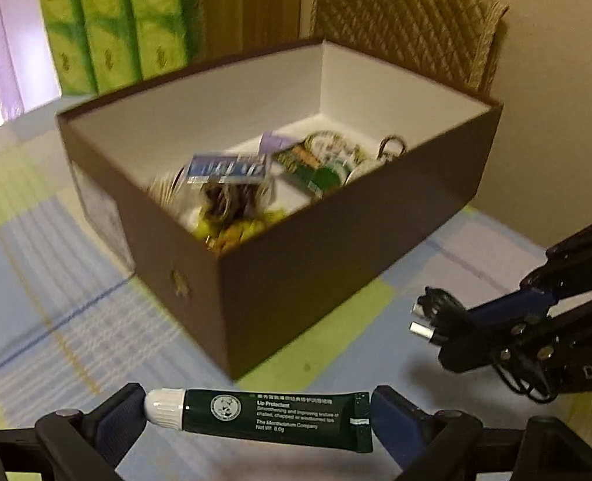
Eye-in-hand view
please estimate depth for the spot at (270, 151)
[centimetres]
Looks like 46.0 cm.
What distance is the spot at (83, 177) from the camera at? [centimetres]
Depth: 32.5 cm.
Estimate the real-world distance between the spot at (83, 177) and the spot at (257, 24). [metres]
I'd say 0.739 m.
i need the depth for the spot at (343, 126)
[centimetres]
I'd say 55.2 cm.
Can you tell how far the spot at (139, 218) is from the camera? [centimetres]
It's 25.7 cm away.
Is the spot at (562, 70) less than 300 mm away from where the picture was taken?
no
